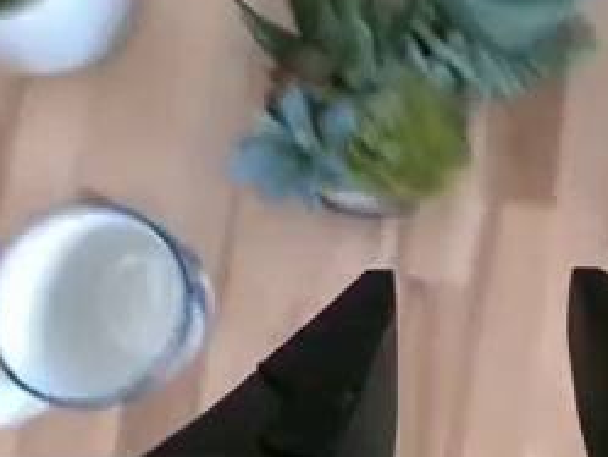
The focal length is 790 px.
more distant: the point at 142,120 or the point at 470,8 - the point at 142,120
the point at 286,160 camera distance - 37 cm
camera depth of the point at 35,326 - 35 cm
depth at the point at 540,221 - 44 cm
the point at 277,245 vs the point at 37,8 nearer - the point at 37,8
